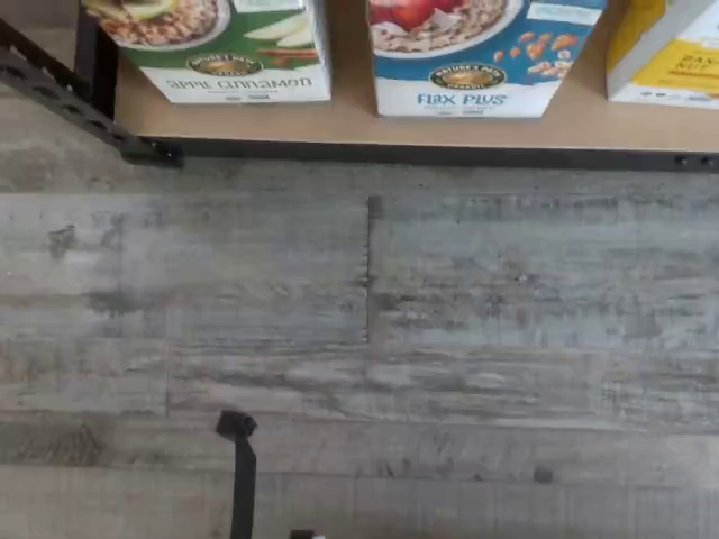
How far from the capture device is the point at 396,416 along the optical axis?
1.966 feet

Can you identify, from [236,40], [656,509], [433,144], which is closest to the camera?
[236,40]

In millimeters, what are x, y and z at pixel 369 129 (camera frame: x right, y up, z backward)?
(0, 120, -532)

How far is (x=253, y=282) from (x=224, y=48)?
23.7 centimetres

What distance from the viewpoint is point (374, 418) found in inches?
23.63

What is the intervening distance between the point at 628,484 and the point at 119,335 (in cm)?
46.7

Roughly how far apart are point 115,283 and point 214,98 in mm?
208

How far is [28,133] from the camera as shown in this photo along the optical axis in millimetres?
631

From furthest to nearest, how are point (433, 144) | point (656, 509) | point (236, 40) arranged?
1. point (656, 509)
2. point (433, 144)
3. point (236, 40)

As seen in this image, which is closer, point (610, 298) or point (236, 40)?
point (236, 40)

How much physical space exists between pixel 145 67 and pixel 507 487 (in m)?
0.44

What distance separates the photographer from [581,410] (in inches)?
23.24

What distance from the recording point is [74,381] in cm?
61.9

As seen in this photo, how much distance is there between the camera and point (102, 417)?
61.6 cm

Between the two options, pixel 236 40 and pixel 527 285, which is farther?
pixel 527 285

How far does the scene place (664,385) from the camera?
0.59 meters

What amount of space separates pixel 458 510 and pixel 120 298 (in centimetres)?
35.7

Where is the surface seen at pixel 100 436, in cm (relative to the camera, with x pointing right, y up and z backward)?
(-24.2, -13.9, -61.6)

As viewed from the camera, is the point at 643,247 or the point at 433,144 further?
the point at 643,247

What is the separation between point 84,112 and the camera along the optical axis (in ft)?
1.52

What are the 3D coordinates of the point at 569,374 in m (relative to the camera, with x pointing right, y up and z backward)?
(0.174, -0.081, -0.592)

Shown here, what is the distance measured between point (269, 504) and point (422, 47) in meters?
0.41

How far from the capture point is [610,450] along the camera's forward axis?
0.59 metres
